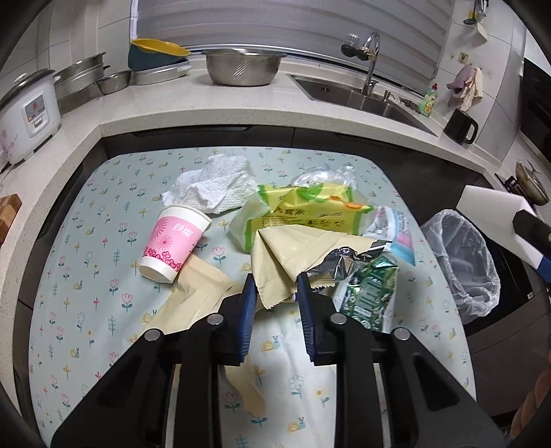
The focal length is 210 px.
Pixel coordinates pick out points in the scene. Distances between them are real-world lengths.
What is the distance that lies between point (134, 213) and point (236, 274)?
0.198 meters

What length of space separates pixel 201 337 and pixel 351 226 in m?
0.241

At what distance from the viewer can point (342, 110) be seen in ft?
1.662

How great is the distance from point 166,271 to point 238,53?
574mm

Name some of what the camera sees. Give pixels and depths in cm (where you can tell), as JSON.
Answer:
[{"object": "floral tablecloth", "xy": [96, 275]}, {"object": "bin", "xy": [461, 261]}, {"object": "rice cooker", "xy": [27, 114]}, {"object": "white paper towel", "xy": [214, 186], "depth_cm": 27.7}, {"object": "tipped pink paper cup", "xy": [172, 241], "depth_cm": 20.6}, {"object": "green foil bag", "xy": [368, 293], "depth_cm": 22.2}]

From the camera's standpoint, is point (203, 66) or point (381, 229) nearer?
point (381, 229)

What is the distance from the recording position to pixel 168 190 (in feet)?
1.062

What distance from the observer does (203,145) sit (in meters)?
0.460

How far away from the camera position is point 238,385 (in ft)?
0.474

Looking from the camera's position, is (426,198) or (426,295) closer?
(426,295)

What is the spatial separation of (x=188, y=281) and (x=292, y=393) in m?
0.159

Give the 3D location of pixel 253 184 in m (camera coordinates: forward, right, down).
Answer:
(0.305, -0.033, -0.058)

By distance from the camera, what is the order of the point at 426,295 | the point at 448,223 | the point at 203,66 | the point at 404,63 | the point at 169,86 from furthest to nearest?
the point at 404,63 → the point at 203,66 → the point at 169,86 → the point at 448,223 → the point at 426,295

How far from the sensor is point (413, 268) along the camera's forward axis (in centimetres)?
27.8

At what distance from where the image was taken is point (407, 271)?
0.274 m

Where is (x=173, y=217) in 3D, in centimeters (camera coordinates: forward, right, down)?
(22.4, -11.8, -0.7)

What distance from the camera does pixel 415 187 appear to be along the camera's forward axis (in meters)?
0.709

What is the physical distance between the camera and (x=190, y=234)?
22.0 centimetres
